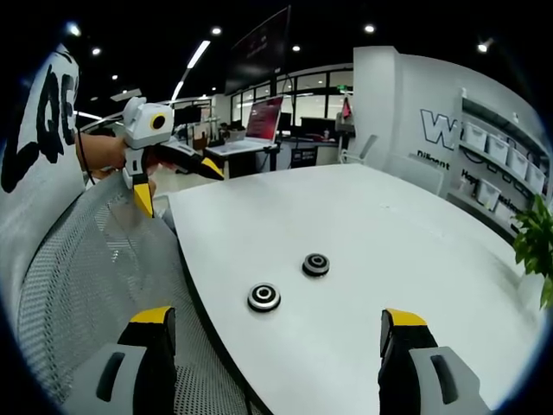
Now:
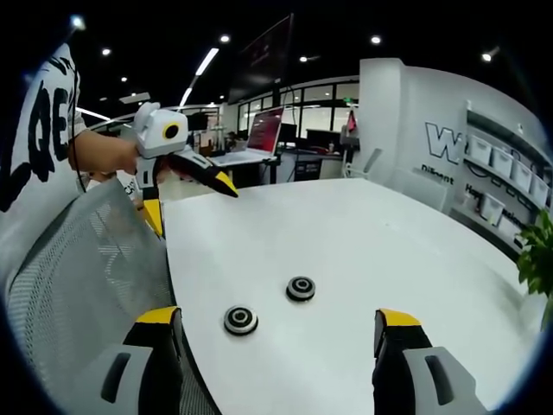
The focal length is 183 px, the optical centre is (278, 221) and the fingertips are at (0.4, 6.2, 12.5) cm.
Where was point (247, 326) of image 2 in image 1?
[271, 302]
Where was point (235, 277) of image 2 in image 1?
[251, 258]
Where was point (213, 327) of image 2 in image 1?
[237, 305]
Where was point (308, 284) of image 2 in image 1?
[322, 260]
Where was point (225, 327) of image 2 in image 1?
[250, 304]
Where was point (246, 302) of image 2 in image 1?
[267, 279]
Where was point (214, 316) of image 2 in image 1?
[238, 295]
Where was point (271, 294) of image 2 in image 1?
[288, 271]
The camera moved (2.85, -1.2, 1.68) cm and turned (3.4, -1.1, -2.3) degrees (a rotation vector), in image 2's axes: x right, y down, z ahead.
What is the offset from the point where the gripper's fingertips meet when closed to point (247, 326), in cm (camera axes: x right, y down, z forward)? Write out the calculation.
Same point in image 1: (271, 302)
Lens distortion: too large to triangulate
Estimated depth ≈ 19.5 cm
Right of the camera ≈ -3.7 cm
Down from the camera ≈ 12.8 cm
Offset = (right, down, depth) − fingertips = (-3.7, 12.8, 19.5) − (0.4, 6.2, 12.5) = (-4.1, 6.6, 7.0) cm
Would the fingertips close on that exact spot? no
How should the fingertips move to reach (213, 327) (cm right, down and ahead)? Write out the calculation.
Same point in image 1: (237, 305)
Lens distortion: too large to triangulate
Estimated depth ≈ 20.2 cm
Right of the camera ≈ -8.5 cm
Down from the camera ≈ 14.0 cm
Offset = (right, down, depth) − fingertips = (-8.5, 14.0, 20.2) − (0.4, 6.2, 12.5) = (-8.9, 7.8, 7.7) cm
Would the fingertips close on that exact spot? no
